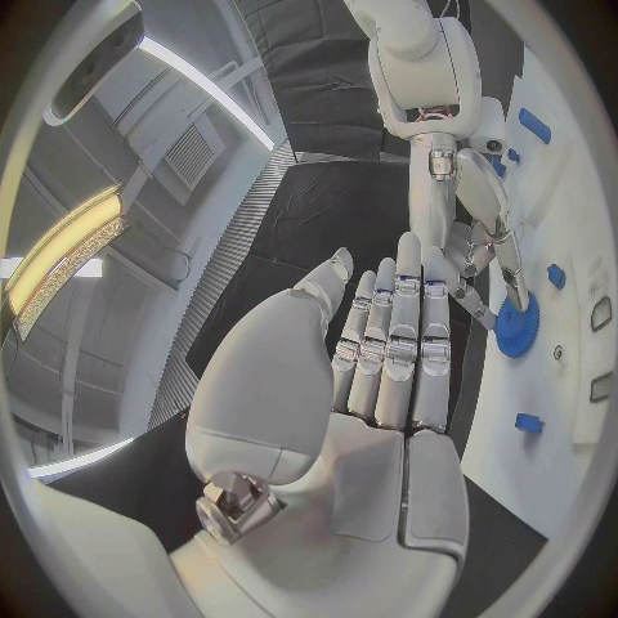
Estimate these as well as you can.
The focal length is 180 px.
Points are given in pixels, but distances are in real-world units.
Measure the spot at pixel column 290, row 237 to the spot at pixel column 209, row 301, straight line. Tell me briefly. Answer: About 72.0 cm apart.
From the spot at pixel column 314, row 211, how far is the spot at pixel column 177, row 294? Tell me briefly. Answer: About 139.6 cm apart.
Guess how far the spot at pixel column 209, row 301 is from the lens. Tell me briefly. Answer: That's 117.1 cm.
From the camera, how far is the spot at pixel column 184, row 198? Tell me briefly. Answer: Somewhere near 151.6 cm.
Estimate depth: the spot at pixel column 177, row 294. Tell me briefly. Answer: Its depth is about 136.6 cm.
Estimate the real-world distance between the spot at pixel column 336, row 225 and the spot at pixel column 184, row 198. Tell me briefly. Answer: Close to 179.6 cm.
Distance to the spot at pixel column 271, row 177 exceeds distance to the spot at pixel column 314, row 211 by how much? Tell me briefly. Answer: 38.5 cm behind.
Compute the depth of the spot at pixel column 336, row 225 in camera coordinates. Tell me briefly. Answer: 93.8 cm, roughly.
